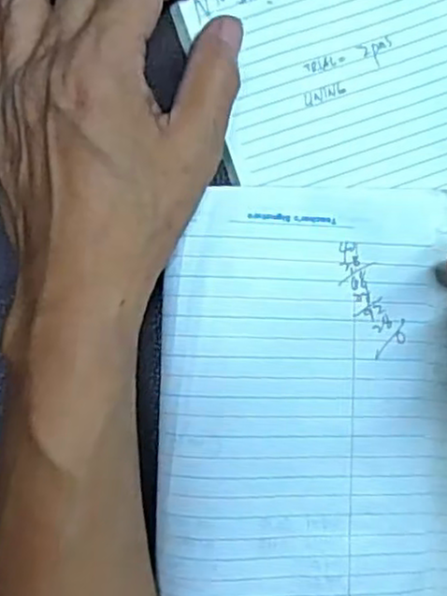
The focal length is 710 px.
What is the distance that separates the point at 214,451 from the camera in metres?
0.281

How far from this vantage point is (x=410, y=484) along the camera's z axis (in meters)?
0.287

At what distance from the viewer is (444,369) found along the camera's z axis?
0.291 metres

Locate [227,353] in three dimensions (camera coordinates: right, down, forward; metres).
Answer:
(0.002, 0.022, 0.284)

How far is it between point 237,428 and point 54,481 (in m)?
0.073

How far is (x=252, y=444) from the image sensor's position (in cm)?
28.2

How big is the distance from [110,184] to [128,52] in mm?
47

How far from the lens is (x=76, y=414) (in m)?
0.248

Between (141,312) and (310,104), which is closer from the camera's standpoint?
(141,312)

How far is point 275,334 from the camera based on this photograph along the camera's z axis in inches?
11.23

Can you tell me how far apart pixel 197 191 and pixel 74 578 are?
0.143m

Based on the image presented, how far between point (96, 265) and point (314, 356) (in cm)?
9.5

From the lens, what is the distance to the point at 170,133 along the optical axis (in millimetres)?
257

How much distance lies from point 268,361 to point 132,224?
0.080m

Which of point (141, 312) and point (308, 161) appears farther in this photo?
point (308, 161)

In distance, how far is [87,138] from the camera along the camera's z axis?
24.6 cm

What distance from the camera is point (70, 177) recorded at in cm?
24.9

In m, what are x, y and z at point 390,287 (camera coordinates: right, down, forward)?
(0.069, -0.004, 0.288)

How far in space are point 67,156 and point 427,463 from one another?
18.6 cm

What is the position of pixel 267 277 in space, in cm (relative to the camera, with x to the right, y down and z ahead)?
(1.8, -0.8, 28.5)
